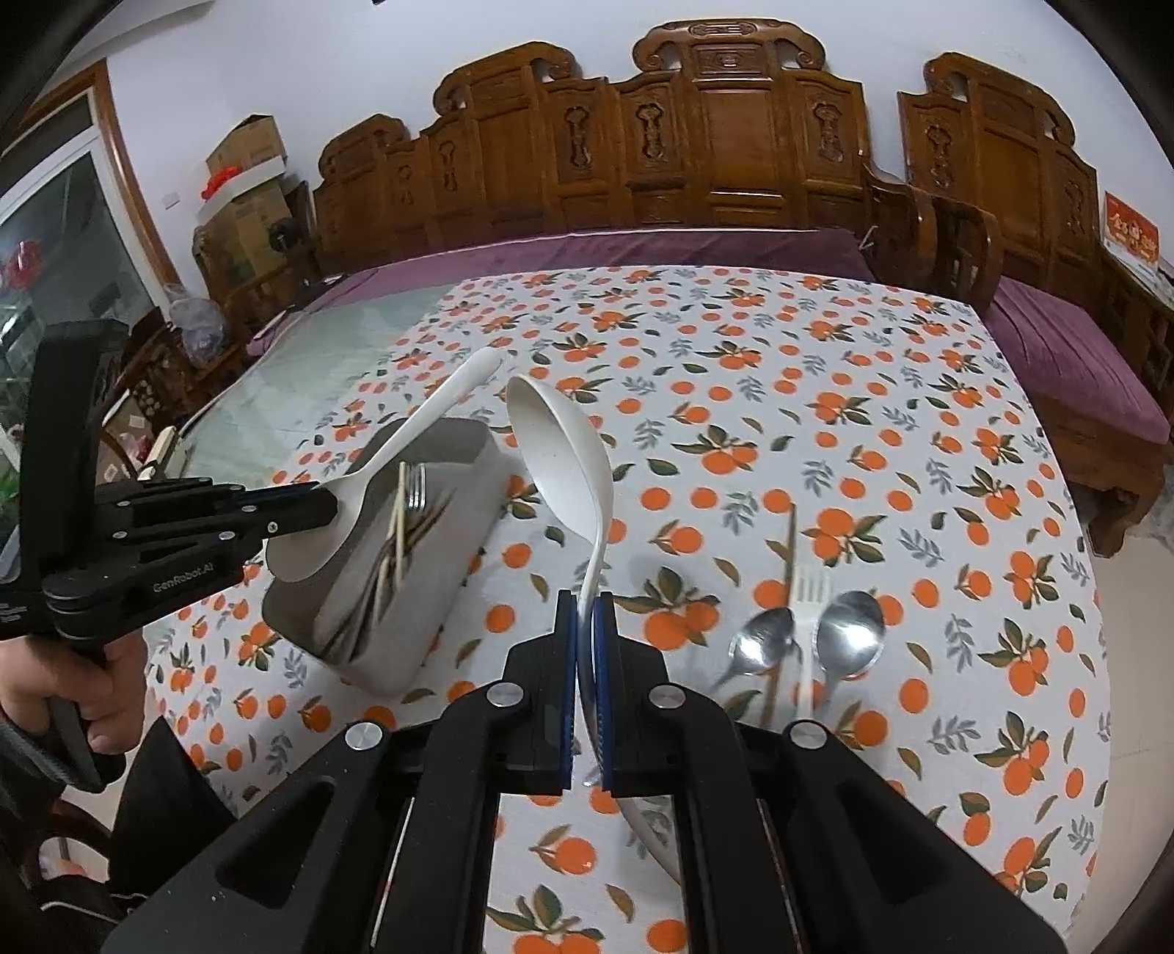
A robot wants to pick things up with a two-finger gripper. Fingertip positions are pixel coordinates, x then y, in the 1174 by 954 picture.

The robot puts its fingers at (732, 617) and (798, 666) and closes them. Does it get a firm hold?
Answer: Yes

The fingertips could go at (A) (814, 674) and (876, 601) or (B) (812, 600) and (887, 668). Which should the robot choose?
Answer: B

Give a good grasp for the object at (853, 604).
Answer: [[807, 605], [886, 667]]

